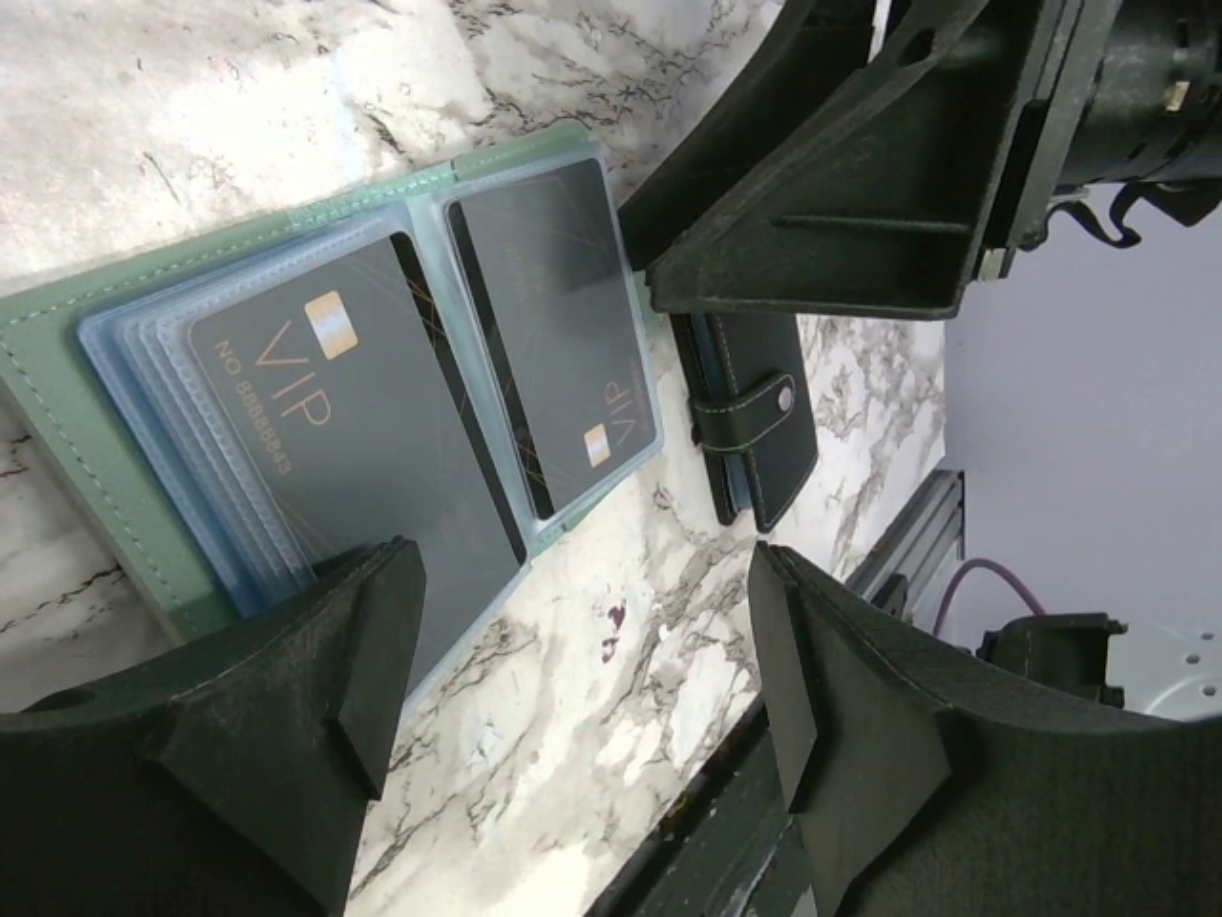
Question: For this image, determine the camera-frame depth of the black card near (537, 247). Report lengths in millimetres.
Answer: 191 millimetres

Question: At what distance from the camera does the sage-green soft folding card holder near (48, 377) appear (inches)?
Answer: 4.3 inches

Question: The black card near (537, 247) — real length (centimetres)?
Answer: 8.4 centimetres

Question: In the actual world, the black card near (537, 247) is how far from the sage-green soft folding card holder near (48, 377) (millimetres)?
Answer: 111 millimetres

